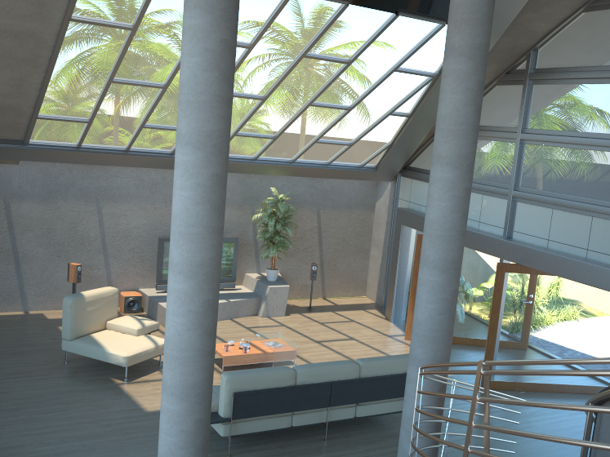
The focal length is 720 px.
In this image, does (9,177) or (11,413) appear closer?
(11,413)

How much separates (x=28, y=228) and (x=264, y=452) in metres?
6.83

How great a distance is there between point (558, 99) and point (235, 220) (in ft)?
22.4

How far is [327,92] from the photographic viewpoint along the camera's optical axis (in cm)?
1119

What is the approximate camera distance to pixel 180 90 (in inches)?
203

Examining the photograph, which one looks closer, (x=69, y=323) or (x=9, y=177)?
(x=69, y=323)

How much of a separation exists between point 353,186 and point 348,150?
7.71 feet

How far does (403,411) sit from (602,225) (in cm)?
452

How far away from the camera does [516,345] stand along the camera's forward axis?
1080 cm

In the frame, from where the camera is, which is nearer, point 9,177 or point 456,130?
point 456,130

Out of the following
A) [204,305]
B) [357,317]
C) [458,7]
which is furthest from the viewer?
[357,317]

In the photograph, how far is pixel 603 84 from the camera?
9.56m

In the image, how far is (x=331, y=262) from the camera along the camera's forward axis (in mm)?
15830

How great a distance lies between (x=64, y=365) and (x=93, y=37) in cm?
459

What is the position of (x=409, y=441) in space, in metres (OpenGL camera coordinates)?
(0.97, -1.98, -6.61)

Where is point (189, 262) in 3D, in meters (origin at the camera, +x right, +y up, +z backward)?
(-0.82, -0.24, -5.23)

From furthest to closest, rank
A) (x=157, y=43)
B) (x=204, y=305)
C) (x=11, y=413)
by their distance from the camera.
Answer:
(x=157, y=43) > (x=11, y=413) > (x=204, y=305)

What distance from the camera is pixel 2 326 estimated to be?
39.5 feet

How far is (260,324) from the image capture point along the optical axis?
44.1 ft

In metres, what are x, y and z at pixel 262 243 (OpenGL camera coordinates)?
(-0.87, -0.31, -14.96)

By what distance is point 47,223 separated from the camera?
13.0 metres

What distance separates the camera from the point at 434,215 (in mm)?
6326

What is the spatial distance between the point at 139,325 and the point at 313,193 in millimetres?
5666
